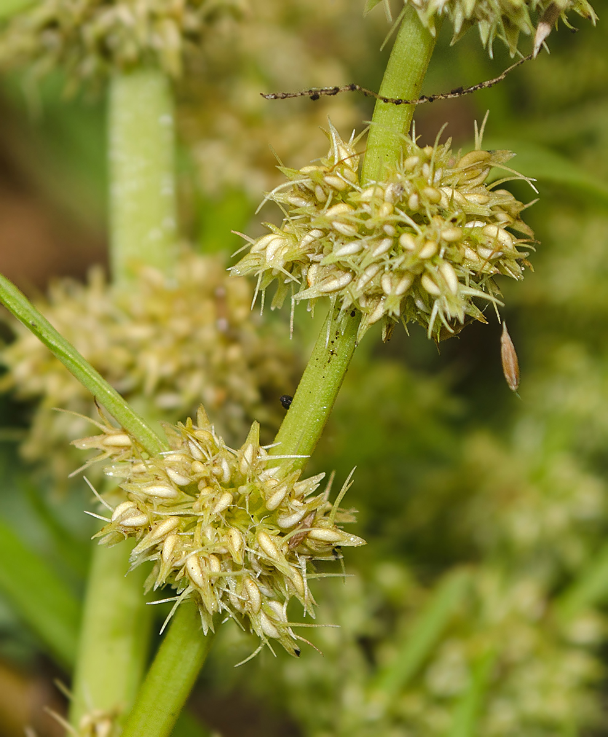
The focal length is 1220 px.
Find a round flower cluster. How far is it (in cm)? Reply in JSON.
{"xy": [393, 236], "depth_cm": 6.5}
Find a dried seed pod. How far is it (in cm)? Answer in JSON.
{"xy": [509, 360], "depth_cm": 6.9}
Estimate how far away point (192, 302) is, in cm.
10.1
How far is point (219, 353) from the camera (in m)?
0.098
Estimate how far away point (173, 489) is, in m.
0.067
